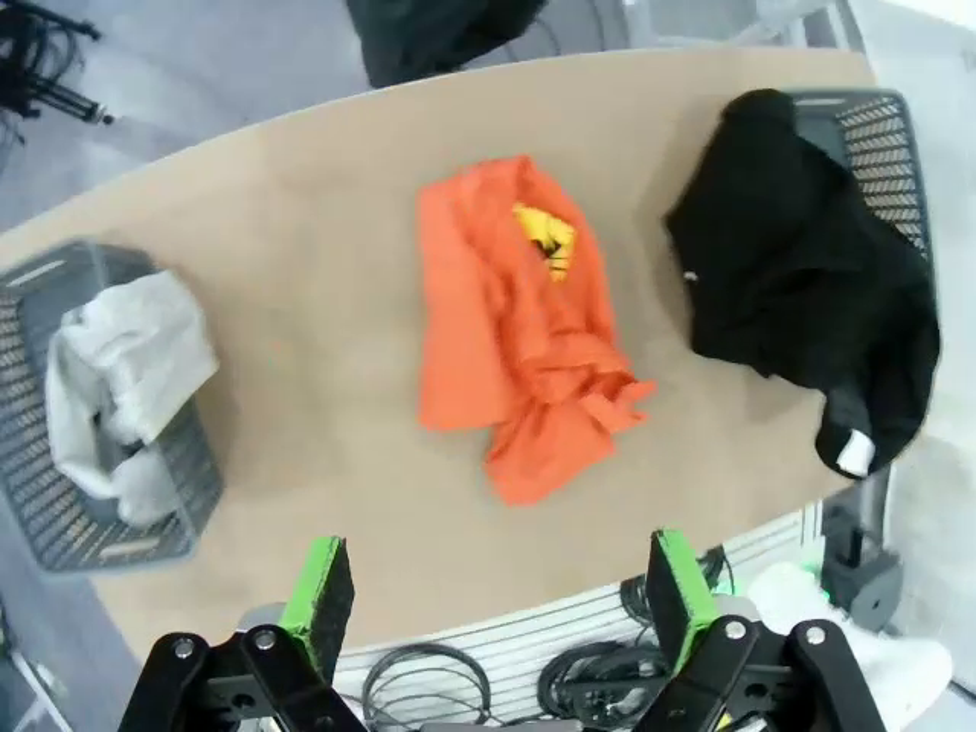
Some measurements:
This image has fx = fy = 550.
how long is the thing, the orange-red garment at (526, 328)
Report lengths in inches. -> 12.5 in.
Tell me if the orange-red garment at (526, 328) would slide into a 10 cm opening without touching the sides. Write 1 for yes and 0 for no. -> 0
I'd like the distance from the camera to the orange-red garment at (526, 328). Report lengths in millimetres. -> 486 mm.
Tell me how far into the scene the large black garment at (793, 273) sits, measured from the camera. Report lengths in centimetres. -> 45.0 cm.
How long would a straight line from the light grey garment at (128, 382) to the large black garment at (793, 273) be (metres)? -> 0.586 m.
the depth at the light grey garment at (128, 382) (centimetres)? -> 38.5 cm.
